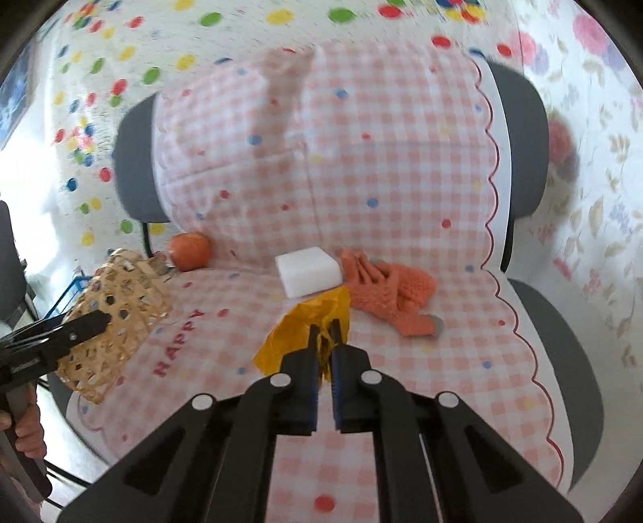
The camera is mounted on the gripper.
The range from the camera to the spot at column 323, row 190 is 33.3cm.
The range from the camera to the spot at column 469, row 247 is 33.1cm.
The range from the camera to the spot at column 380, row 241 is 36.4cm.
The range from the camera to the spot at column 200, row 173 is 33.5cm.
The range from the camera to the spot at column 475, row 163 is 27.0cm.
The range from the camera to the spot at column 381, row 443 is 5.1cm.
